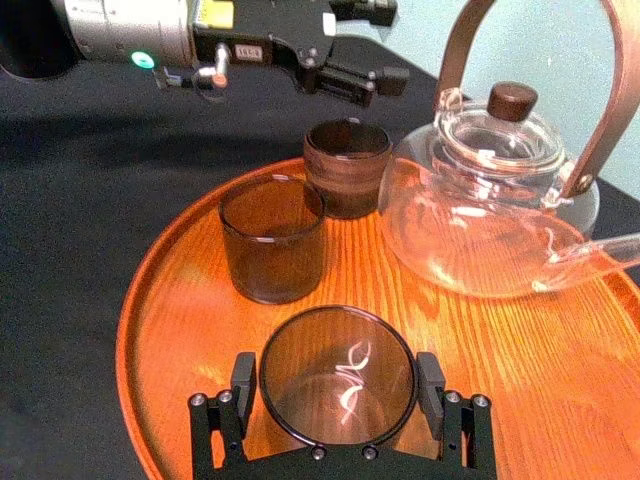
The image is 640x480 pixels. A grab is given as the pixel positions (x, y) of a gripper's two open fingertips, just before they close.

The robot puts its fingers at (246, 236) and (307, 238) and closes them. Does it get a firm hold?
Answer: No

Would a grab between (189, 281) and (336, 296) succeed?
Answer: No

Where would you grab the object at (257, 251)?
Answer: [[209, 245], [340, 234]]

